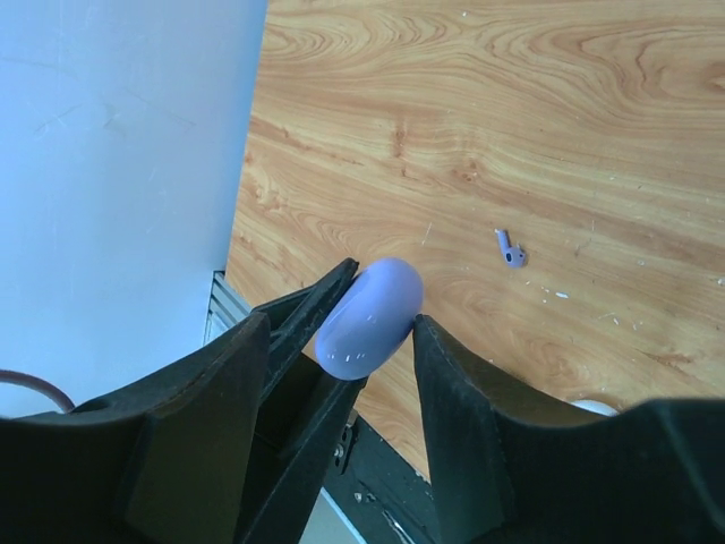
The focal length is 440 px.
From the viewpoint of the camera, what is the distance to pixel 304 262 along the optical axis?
0.552 meters

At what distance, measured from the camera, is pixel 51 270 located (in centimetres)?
60.3

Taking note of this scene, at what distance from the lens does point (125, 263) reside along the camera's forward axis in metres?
0.660

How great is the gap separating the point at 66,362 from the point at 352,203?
1.712 feet

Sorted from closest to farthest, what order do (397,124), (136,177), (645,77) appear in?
1. (645,77)
2. (397,124)
3. (136,177)

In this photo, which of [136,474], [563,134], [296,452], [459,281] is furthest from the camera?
[459,281]

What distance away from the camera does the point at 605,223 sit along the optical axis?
0.285 meters

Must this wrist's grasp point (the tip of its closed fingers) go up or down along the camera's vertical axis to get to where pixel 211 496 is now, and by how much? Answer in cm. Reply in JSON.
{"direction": "down", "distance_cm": 2.9}

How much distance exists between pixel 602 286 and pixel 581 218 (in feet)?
0.156

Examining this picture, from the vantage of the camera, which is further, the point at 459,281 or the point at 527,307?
the point at 459,281

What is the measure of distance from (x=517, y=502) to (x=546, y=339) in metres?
0.280

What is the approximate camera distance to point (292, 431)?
0.637 ft

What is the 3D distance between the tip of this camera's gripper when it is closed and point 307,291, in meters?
0.054

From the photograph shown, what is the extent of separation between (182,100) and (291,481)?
1.956 ft

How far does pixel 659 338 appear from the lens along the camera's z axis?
26.3 cm

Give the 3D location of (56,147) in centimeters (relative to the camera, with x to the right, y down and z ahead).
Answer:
(-38.4, -15.4, 55.3)

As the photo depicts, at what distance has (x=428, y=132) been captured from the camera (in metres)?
0.397

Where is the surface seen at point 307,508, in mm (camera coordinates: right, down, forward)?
(-21, 95, 174)

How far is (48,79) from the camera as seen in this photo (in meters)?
0.522

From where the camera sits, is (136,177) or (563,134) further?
(136,177)

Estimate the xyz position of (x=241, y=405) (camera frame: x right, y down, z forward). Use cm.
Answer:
(-3.1, 3.6, 11.7)

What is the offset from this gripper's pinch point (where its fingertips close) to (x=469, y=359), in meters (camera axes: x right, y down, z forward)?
(0.032, 0.002, -0.045)

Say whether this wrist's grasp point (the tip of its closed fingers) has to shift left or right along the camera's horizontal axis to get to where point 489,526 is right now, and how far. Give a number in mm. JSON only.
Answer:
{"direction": "right", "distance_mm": 28}

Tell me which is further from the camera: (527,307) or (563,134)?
(527,307)

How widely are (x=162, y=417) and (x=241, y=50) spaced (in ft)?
2.240

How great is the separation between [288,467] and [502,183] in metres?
0.262

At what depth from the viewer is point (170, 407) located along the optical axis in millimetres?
76
